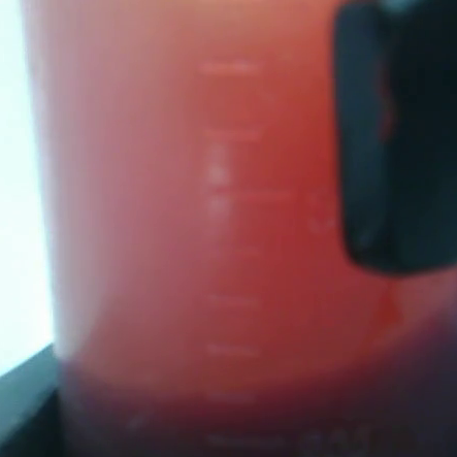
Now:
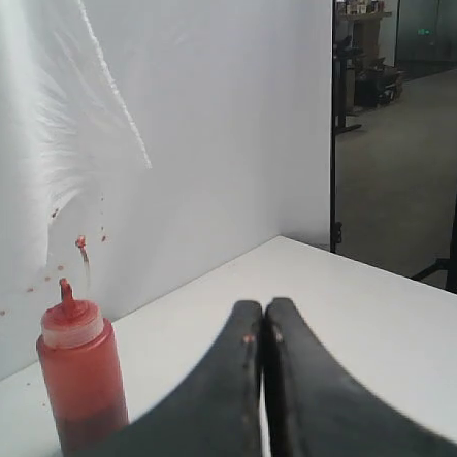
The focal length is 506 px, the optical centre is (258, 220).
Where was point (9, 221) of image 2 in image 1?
out of view
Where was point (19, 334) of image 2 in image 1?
out of view
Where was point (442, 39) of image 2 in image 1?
out of view
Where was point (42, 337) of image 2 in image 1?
out of view
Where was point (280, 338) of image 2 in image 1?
on the gripper
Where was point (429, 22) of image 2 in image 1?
out of view
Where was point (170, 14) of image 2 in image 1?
out of view
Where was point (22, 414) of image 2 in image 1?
out of view
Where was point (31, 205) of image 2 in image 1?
out of view
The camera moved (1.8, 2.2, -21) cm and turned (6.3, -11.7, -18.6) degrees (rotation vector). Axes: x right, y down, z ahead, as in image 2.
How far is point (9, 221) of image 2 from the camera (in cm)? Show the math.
Same point in image 1: out of view, so can't triangulate
Estimated depth ≈ 57.1 cm
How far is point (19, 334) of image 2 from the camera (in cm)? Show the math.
Same point in image 1: out of view, so can't triangulate
Estimated depth ≈ 64.9 cm
